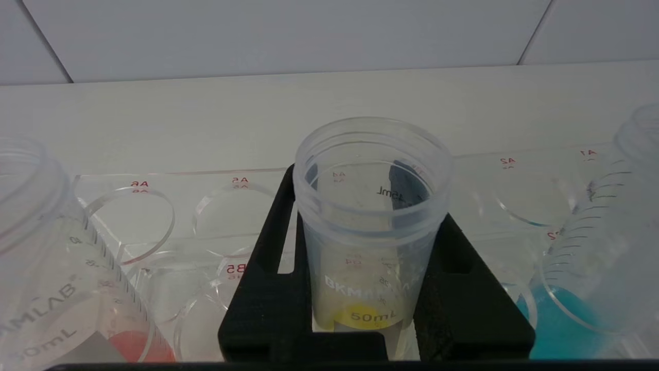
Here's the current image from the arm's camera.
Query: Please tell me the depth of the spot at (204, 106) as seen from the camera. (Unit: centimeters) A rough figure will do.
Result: around 30 cm
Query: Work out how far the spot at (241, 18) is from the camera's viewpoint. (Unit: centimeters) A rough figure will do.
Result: around 29 cm
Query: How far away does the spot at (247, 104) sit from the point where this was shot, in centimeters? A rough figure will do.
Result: around 30 cm
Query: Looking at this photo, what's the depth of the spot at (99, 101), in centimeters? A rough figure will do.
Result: around 30 cm
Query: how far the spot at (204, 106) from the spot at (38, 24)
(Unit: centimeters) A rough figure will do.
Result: around 15 cm
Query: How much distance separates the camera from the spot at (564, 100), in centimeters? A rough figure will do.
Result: around 31 cm
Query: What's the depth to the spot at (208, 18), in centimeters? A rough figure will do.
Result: around 29 cm
